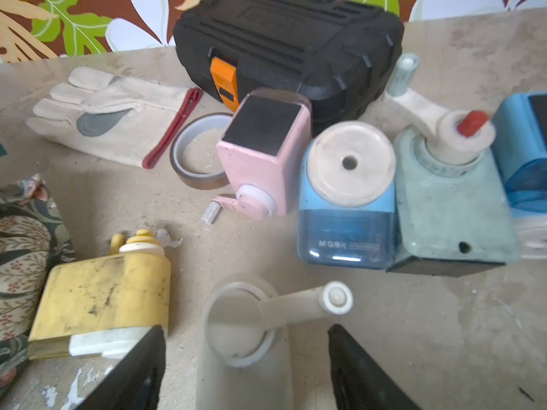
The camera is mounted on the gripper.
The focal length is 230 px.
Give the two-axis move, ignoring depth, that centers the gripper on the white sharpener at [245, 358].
left 0.1 centimetres, down 1.7 centimetres

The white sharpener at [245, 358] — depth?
roughly 10.6 centimetres

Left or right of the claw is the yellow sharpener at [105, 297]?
left

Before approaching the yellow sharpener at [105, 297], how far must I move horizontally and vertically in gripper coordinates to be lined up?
left 9.6 centimetres, down 3.5 centimetres

